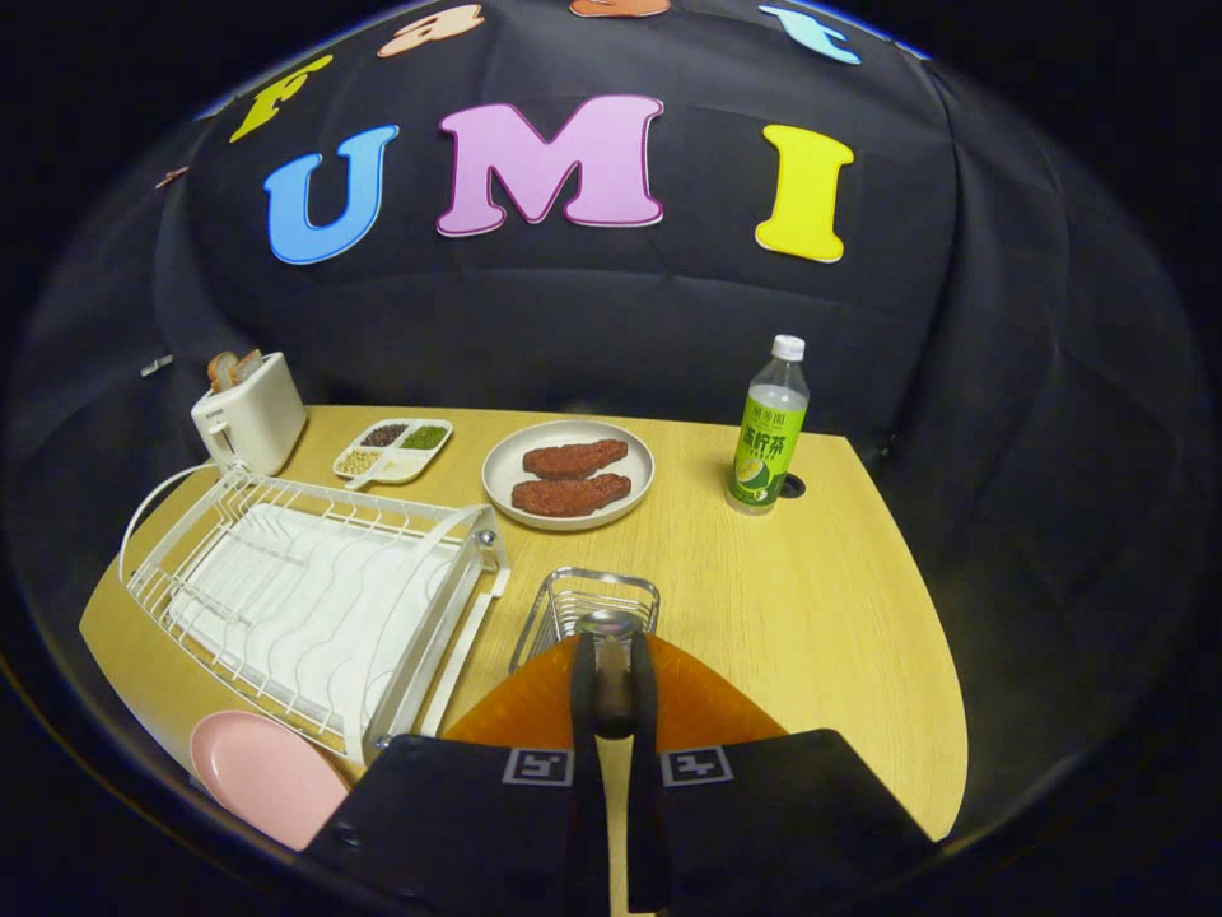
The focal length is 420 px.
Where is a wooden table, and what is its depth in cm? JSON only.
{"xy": [811, 600], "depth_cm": 33.7}
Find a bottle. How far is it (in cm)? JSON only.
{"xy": [772, 427], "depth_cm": 36.8}
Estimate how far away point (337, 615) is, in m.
0.286
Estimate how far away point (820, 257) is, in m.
0.507
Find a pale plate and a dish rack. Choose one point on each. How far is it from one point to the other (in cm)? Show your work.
Pale plate: at (503, 479), depth ~ 47.4 cm
Dish rack: at (302, 600), depth ~ 29.3 cm
Difference across the image ~ 21.0 cm
Depth difference = 47.4 - 29.3 = 18.1 cm
Distance = sqrt(difference across the image**2 + depth difference**2) = sqrt(21.0**2 + 18.1**2) = 27.7 cm
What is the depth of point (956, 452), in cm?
58.6
